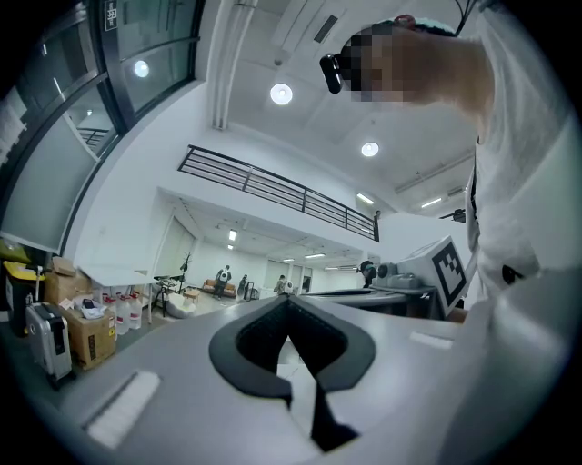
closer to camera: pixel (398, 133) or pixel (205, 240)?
pixel (398, 133)

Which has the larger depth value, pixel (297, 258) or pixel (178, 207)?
pixel (297, 258)

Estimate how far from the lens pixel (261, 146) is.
11.9 ft

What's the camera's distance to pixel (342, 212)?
13.5 ft

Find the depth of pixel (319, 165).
14.4 ft

